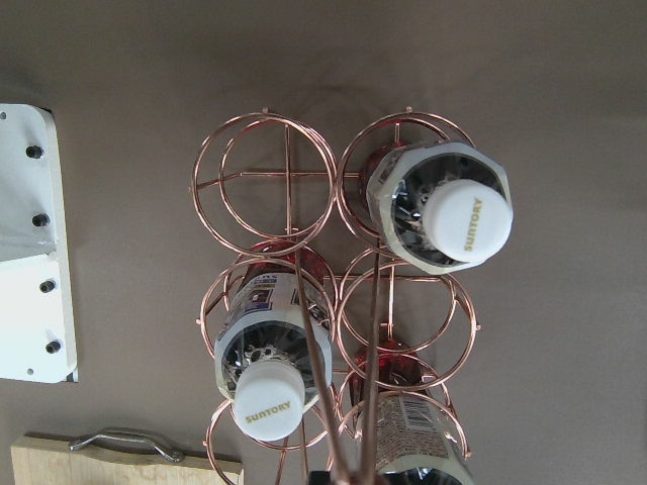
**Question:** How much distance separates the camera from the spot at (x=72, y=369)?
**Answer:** 0.446m from the camera.

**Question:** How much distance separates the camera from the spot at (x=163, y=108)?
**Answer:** 0.392m from the camera.

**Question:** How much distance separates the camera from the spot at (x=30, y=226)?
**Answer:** 0.406m from the camera.

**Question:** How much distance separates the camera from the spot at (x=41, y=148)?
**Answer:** 0.396m from the camera.

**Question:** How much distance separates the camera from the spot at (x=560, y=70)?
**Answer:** 0.354m from the camera.

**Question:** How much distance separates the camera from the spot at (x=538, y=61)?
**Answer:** 0.354m from the camera.

